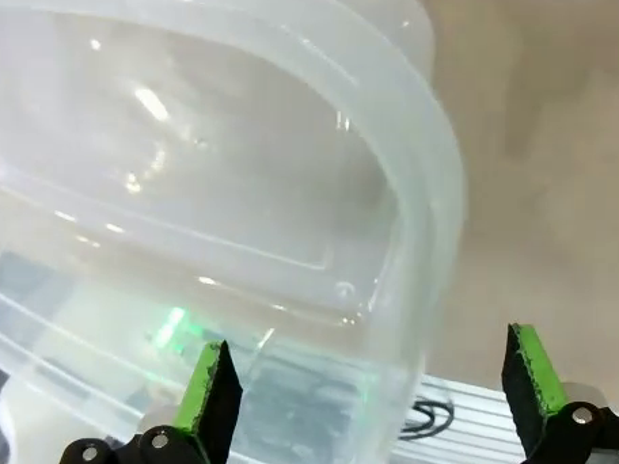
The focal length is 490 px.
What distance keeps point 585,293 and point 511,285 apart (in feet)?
0.109

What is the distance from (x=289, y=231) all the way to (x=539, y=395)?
0.451 feet

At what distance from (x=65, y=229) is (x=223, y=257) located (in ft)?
0.390

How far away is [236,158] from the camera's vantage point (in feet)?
0.667

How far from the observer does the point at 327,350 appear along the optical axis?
0.259 metres

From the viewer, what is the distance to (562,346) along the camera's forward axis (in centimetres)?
20.8

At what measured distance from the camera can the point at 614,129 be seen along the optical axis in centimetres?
13.7

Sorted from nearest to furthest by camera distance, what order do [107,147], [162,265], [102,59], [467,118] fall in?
[467,118] < [102,59] < [107,147] < [162,265]

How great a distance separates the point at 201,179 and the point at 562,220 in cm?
15.4

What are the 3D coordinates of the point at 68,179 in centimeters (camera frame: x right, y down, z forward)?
(-13.9, -3.0, 26.0)

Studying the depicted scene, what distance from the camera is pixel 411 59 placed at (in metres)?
0.149

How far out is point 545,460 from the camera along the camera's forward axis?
0.272ft

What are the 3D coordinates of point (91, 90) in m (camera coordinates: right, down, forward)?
(-0.103, -0.066, 0.210)

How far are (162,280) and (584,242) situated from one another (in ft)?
0.715

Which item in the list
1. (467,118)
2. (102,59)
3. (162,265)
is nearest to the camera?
(467,118)

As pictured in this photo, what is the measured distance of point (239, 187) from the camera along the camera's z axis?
0.214 metres

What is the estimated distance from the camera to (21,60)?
218 millimetres

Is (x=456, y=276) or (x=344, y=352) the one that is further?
(x=344, y=352)

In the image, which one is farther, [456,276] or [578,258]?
[456,276]

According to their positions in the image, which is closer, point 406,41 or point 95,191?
point 406,41

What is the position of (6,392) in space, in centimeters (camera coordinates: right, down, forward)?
(-27.9, 14.4, 37.2)

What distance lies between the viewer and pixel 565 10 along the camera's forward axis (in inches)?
4.74

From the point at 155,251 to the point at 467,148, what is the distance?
179 millimetres
